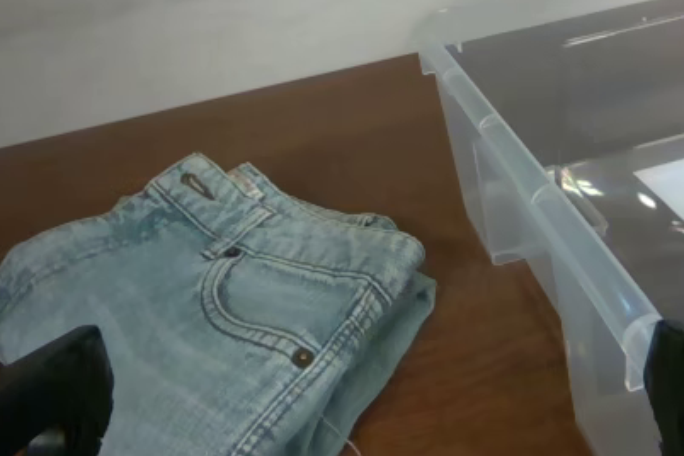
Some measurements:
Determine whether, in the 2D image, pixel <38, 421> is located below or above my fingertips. Below.
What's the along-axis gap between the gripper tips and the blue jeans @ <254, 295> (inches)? Approx. 7 in.
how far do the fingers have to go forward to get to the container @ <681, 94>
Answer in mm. Approx. 301 mm.
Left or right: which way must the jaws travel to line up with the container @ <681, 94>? Right.
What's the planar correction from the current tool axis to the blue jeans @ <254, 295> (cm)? Left 7 cm, then down 13 cm.
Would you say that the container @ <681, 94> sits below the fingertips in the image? No.
